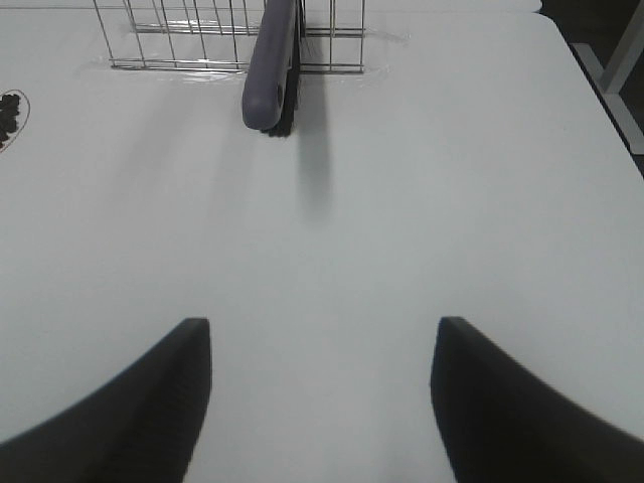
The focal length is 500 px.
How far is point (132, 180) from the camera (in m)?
0.482
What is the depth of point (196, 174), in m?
0.489
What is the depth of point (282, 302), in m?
0.404
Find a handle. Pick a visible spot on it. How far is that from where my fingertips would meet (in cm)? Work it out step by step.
Where the fingertips would meet: pixel (323, 354), depth ≈ 12.0 cm
Handle: pixel (263, 100), depth ≈ 34.8 cm
Ahead = object depth - fingertip depth = 34.8 - 12.0 = 22.8 cm
Right of the fingertips ≈ -4.1 cm
Down from the fingertips ≈ -11.7 cm
Total distance = √(ahead² + right² + down²) = √(22.8² + (-4.1)² + (-11.7)²) = 26.0 cm
